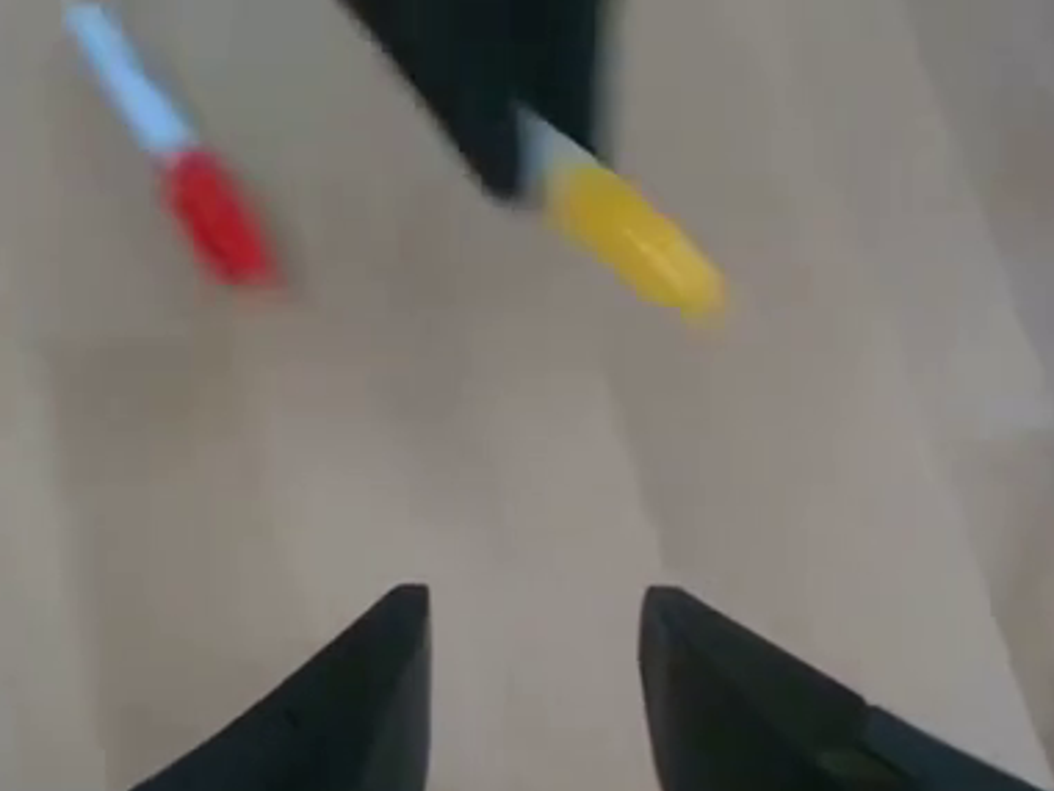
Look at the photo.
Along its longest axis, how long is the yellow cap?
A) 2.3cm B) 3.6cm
B) 3.6cm
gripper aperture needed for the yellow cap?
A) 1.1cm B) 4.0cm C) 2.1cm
A) 1.1cm
